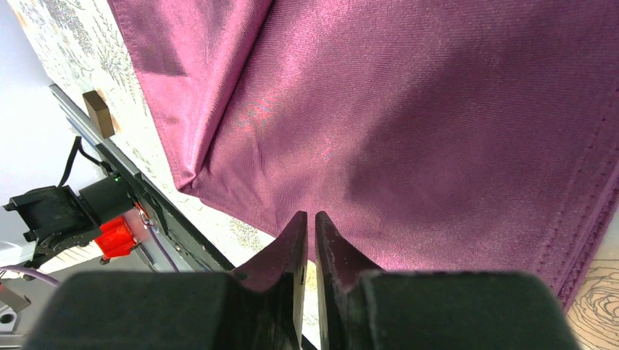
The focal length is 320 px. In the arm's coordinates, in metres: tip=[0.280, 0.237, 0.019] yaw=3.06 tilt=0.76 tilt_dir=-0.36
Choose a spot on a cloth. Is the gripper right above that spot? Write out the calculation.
Cloth: at (411, 116)
Going straight down, the gripper lands at: (328, 202)
Gap right in the picture: about 0.033 m
Gap up in the picture: about 0.060 m
Picture right, in the arm's axes = (cos(yaw), sin(yaw)) = (cos(3.06), sin(3.06)) = (-0.997, 0.082)
Picture up, in the arm's axes = (-sin(yaw), cos(yaw)) = (-0.082, -0.997)
Move = gap right * picture right + gap up * picture up = 0.033 * (-0.997, 0.082) + 0.060 * (-0.082, -0.997) = (-0.038, -0.057) m
New position = tip + move = (0.280, 0.237) + (-0.038, -0.057) = (0.242, 0.180) m
Length of the move = sqrt((-0.038)^2 + (-0.057)^2) = 0.069 m
Lined up (within 0.02 m)? 0.069 >= 0.02, so no
